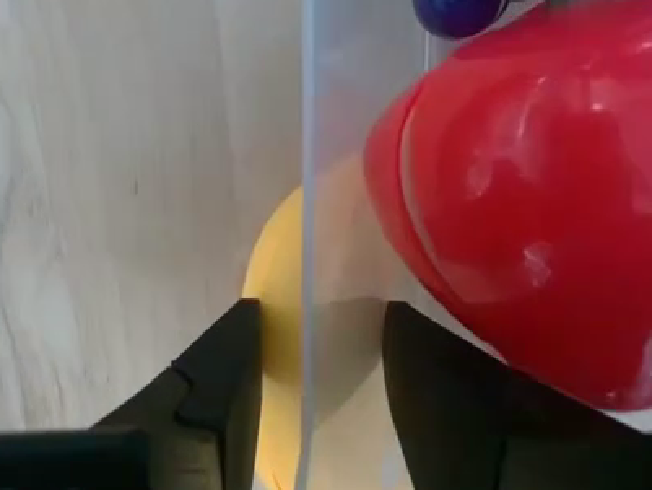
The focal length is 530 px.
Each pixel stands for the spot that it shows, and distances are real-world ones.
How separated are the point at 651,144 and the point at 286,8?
80 millimetres

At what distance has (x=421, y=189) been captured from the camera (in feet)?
0.266

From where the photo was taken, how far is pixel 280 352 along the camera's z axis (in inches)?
4.01

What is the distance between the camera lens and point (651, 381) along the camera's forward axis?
0.255 ft

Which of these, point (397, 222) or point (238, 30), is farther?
point (238, 30)

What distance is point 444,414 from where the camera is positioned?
0.078 m

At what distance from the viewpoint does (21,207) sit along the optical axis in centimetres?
12.6

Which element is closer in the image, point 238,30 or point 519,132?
point 519,132

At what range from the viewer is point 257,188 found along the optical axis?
12.7cm

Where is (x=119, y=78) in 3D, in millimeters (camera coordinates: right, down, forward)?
(-48, -39, 119)

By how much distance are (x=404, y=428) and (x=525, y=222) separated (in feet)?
0.144

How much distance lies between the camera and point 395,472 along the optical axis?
0.395 ft

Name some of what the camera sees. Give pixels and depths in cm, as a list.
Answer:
- glossy red round fruit (587,184): 7.1 cm

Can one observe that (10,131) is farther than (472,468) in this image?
Yes

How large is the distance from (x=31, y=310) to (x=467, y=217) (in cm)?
11.5

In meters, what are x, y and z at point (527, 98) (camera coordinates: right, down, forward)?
(0.027, -0.019, 0.072)

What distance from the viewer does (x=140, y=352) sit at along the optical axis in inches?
5.43
